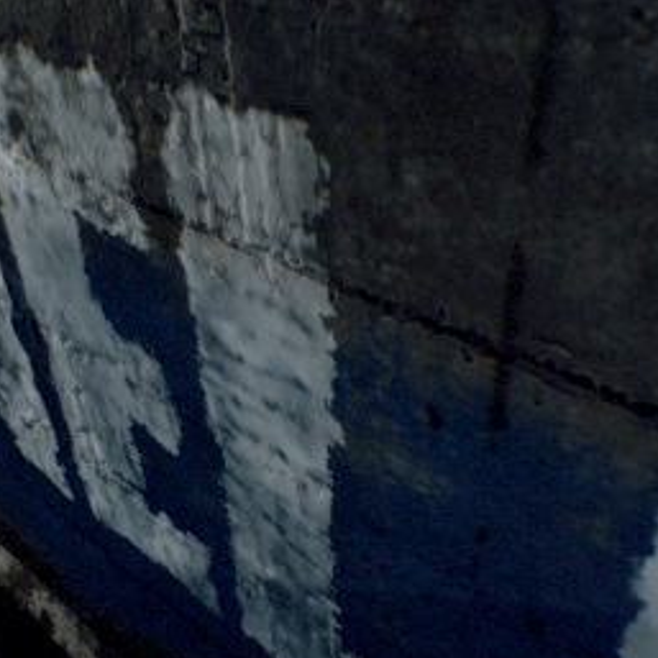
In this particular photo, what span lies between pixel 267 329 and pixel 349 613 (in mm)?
466

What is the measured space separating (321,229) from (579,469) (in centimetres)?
34

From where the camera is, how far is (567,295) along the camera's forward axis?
707mm

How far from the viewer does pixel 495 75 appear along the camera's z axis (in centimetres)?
67

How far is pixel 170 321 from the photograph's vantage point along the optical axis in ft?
3.77

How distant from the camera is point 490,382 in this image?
80cm

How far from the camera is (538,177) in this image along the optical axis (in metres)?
0.68

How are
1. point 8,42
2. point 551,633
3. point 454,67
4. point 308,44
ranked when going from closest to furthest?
point 454,67, point 308,44, point 551,633, point 8,42

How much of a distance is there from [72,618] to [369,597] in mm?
1476

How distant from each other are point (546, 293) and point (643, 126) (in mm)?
151

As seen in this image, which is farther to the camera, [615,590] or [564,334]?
[615,590]

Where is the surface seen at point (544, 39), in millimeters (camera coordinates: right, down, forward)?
(142, -190, 637)

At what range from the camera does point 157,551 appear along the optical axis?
160 cm

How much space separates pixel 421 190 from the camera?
762 millimetres

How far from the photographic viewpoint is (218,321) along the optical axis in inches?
42.0

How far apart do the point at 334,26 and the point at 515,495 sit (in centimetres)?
47

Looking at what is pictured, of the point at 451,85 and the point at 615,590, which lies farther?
the point at 615,590

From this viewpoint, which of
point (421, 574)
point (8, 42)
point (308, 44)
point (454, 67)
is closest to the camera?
point (454, 67)

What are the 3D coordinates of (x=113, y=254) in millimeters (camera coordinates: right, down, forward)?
(-309, -97, 1173)

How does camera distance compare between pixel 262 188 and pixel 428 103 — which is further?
pixel 262 188

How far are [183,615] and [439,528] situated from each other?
0.94 m

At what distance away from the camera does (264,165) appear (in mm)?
882

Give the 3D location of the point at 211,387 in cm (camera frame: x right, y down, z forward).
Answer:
(-17, 9, 116)
